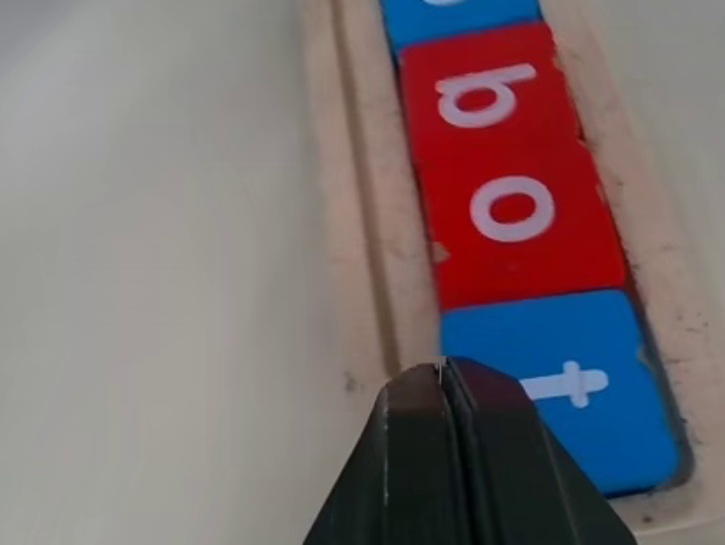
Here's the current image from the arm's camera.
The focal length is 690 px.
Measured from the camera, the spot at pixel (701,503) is 10.7 centimeters away.
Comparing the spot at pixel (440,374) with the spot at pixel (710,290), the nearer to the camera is the spot at pixel (440,374).
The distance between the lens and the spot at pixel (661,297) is 12.5 centimeters.
